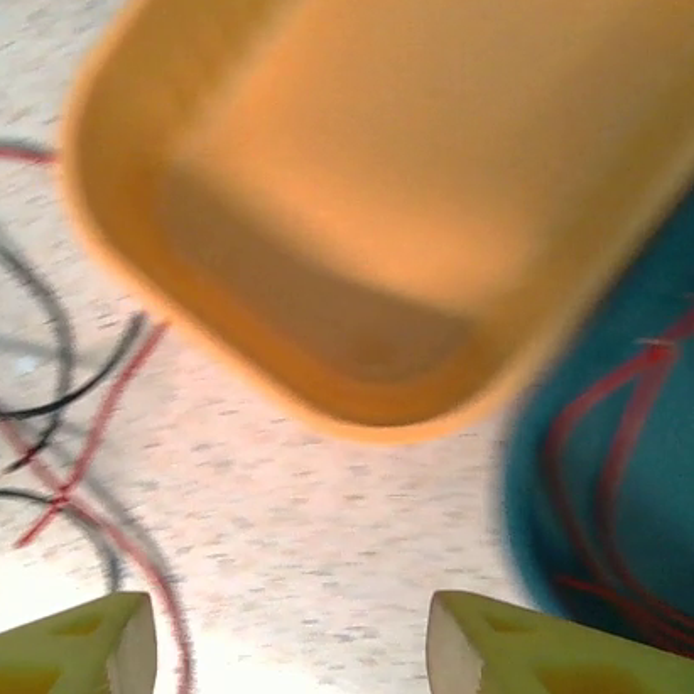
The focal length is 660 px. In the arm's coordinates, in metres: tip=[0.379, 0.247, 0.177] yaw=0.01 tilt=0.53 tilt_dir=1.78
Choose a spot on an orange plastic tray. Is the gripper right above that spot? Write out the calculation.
Orange plastic tray: pixel (377, 179)
Spot straight below the gripper: (336, 492)
Gap right in the picture ~ 0.018 m
Gap up in the picture ~ 0.119 m
Picture right, in the arm's axes = (cos(yaw), sin(yaw)) = (cos(0.01), sin(0.01)) = (1.000, 0.010)
Picture up, in the arm's axes = (-sin(yaw), cos(yaw)) = (-0.010, 1.000)
Move = gap right * picture right + gap up * picture up = 0.018 * (1.000, 0.010) + 0.119 * (-0.010, 1.000) = (0.017, 0.119) m
Target = tip + move = (0.379, 0.247) + (0.017, 0.119) = (0.396, 0.366) m
Length of the move = sqrt(0.017**2 + 0.119**2) = 0.120 m
Lined up (within 0.02 m)? 0.120 >= 0.02, so no
